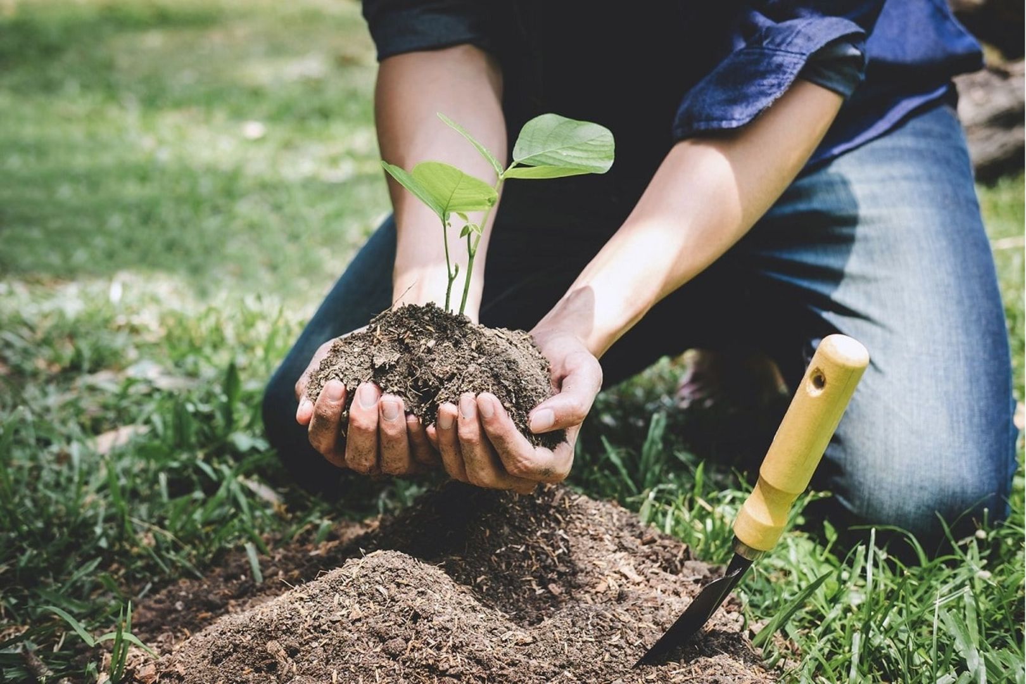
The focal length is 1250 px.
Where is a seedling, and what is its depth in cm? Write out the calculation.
Location: (529, 162)
Edges: (435, 213), (603, 127)
Apparent size = √((603 - 435)² + (213 - 127)²) = 189 px
Actual size ≈ 10.9 cm
Distance = focal length × actual size / apparent size = 1250 × 10.9 / 189 = 72.1 cm
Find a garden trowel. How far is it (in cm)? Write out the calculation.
Location: (779, 476)
Edges: (653, 664), (855, 344)
Apparent size = √((855 - 653)² + (664 - 344)²) = 378 px
Actual size ≈ 21.5 cm
Distance = focal length × actual size / apparent size = 1250 × 21.5 / 378 = 71.1 cm
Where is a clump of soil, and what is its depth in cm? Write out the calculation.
Location: (440, 365)
Edges: (332, 349), (549, 379)
Apparent size = √((549 - 332)² + (379 - 349)²) = 219 px
Actual size ≈ 13.6 cm
Distance = focal length × actual size / apparent size = 1250 × 13.6 / 219 = 77.6 cm
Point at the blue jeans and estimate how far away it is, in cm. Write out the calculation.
Location: (782, 301)
Edges: (335, 285), (1002, 331)
Apparent size = √((1002 - 335)² + (331 - 285)²) = 669 px
Actual size ≈ 55.1 cm
Distance = focal length × actual size / apparent size = 1250 × 55.1 / 669 = 103.0 cm
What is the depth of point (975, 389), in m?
0.969
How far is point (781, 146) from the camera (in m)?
0.896
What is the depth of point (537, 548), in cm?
83.6
